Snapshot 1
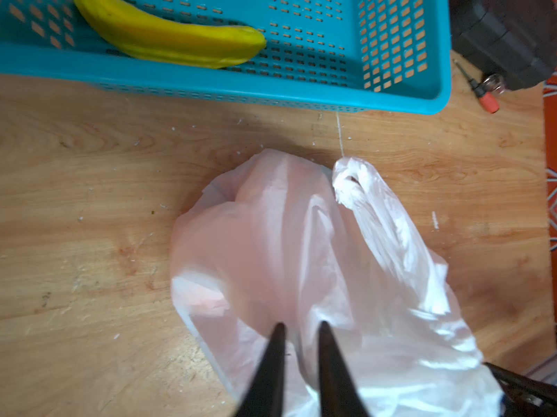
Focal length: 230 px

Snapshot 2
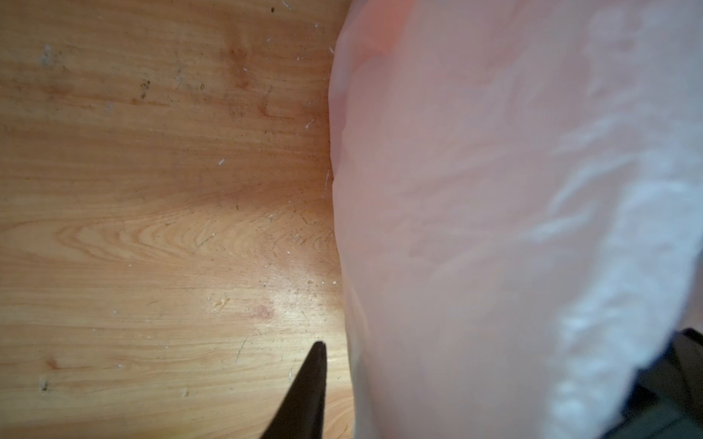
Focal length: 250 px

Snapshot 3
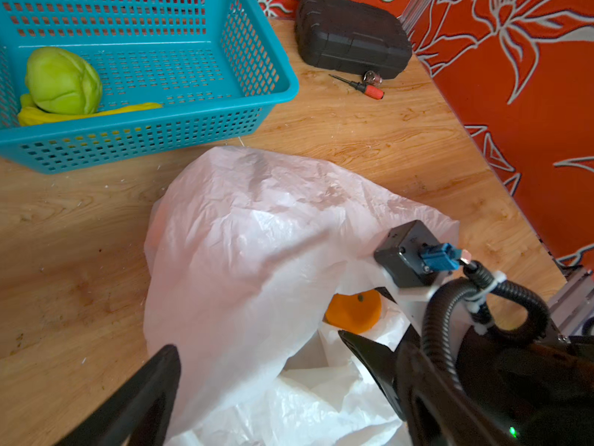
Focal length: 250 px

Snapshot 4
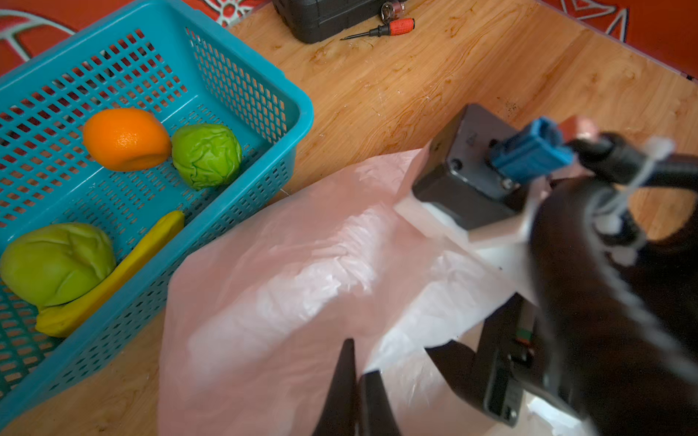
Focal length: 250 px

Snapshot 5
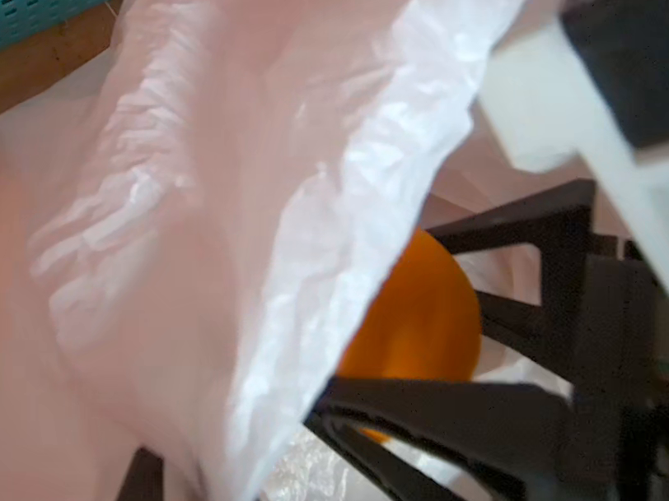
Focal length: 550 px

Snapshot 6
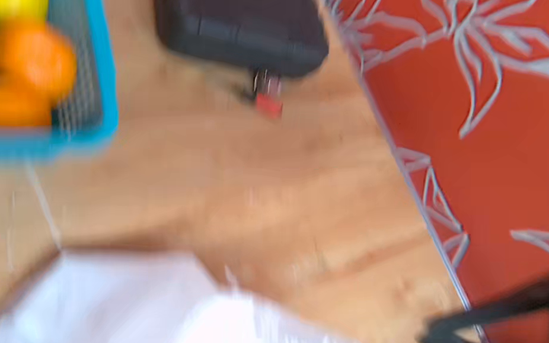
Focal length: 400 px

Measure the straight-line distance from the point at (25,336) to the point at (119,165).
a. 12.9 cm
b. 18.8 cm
b. 18.8 cm
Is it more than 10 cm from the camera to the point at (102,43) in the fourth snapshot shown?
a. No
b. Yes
b. Yes
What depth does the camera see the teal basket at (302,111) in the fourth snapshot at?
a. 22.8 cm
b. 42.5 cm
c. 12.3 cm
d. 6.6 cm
a. 22.8 cm
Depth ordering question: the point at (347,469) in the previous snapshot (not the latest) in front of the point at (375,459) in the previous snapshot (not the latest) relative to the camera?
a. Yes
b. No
b. No
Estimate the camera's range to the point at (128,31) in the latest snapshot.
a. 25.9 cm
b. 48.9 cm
b. 48.9 cm
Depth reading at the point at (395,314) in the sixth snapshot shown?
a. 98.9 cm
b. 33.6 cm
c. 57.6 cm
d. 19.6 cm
c. 57.6 cm
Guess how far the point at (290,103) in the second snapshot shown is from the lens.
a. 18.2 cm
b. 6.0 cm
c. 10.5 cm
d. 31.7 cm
a. 18.2 cm
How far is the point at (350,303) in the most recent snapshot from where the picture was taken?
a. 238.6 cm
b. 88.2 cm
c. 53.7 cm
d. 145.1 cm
c. 53.7 cm
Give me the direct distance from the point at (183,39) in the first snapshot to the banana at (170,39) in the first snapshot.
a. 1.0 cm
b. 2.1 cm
a. 1.0 cm
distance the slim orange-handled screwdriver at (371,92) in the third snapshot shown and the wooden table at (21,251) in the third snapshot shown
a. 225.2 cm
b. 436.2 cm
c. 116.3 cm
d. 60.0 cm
d. 60.0 cm
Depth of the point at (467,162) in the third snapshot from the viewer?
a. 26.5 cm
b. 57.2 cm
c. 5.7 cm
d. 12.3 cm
b. 57.2 cm
